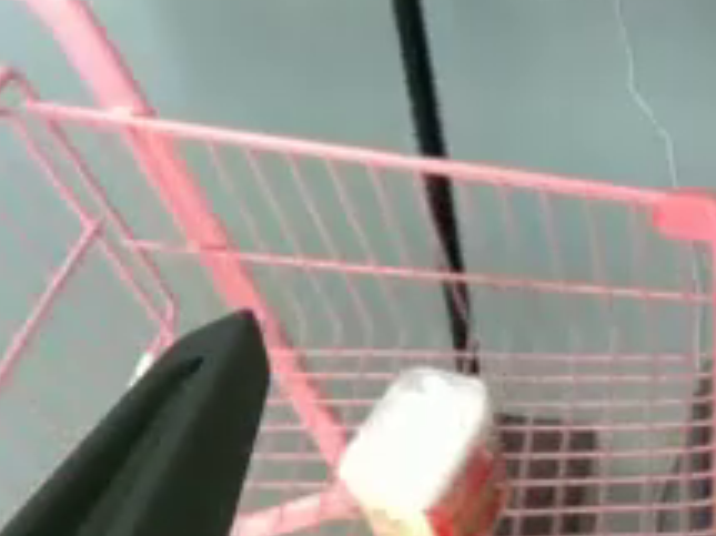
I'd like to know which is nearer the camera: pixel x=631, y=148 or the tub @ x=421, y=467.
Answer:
the tub @ x=421, y=467
